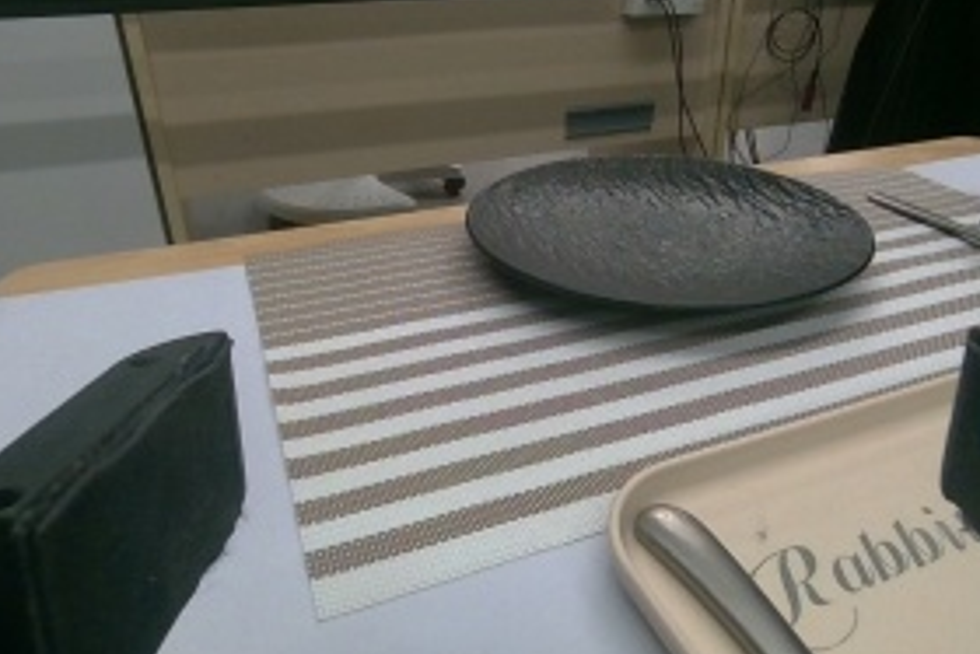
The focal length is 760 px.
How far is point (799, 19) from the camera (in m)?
1.69
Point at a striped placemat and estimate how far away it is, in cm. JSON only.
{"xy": [477, 396], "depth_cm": 29.3}
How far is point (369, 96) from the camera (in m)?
1.42
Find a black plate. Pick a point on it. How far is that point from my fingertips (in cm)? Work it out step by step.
Where the fingertips would meet: at (573, 363), depth ≈ 11.4 cm
Black plate: at (638, 232), depth ≈ 41.8 cm
Ahead = object depth - fingertip depth = 41.8 - 11.4 = 30.4 cm
Right of the fingertips ≈ 6.1 cm
Down from the fingertips ≈ -5.2 cm
Distance = sqrt(ahead^2 + right^2 + down^2) = sqrt(30.4^2 + 6.1^2 + (-5.2)^2) = 31.4 cm
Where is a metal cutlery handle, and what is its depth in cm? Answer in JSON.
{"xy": [673, 533], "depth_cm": 21.9}
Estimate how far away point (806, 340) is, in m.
0.33
